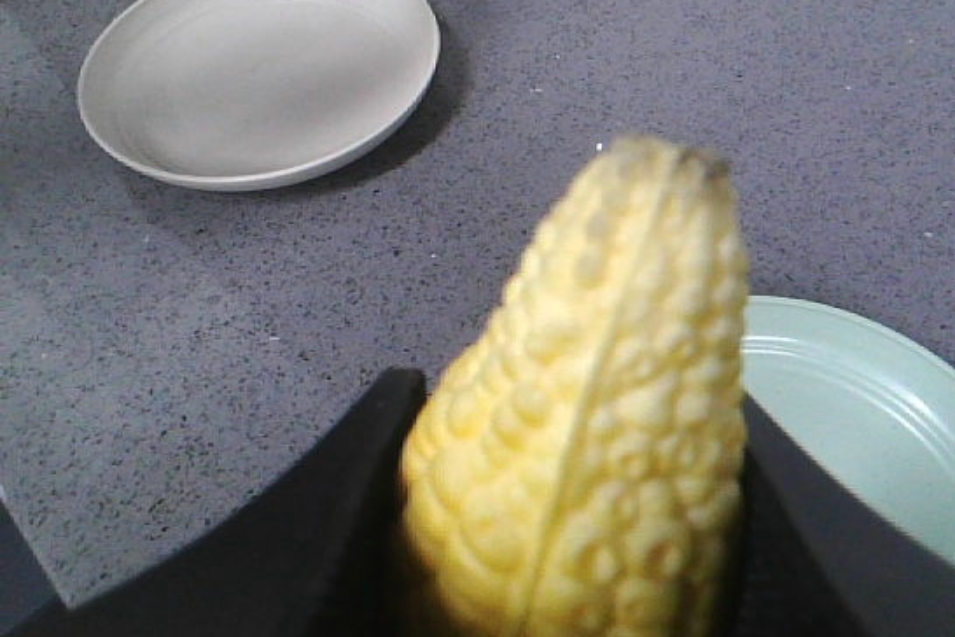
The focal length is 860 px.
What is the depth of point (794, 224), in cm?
43.7
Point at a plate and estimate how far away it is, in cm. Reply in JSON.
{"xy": [266, 69], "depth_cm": 51.3}
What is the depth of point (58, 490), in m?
0.35
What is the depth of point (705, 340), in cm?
8.4
